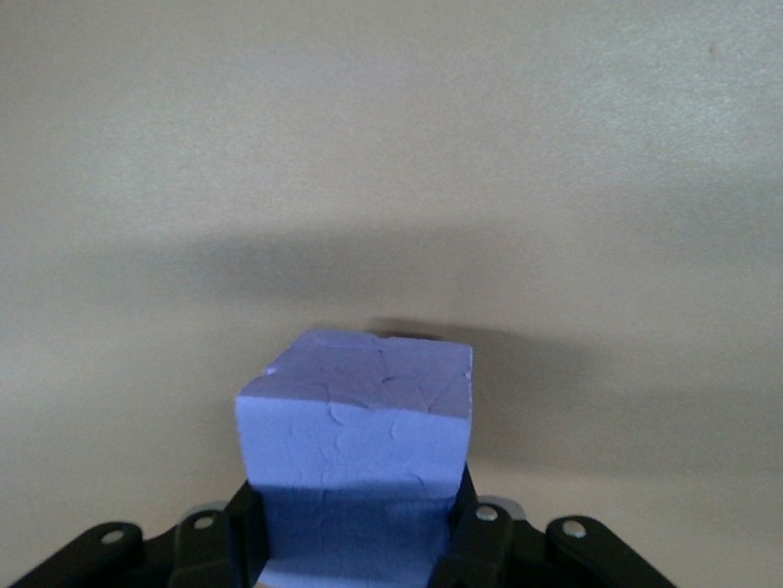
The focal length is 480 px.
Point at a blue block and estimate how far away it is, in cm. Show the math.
Pixel: (355, 422)
Opposite edges: (244, 459), (465, 459)
Span in the image = 465 - 244 = 221 px
True span ≈ 5.8 cm
Distance = focal length · true span / span in the image = 480 · 5.8 / 221 = 12.6 cm
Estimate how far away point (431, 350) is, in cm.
15.7
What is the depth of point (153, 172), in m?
0.201
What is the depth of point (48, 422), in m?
0.248
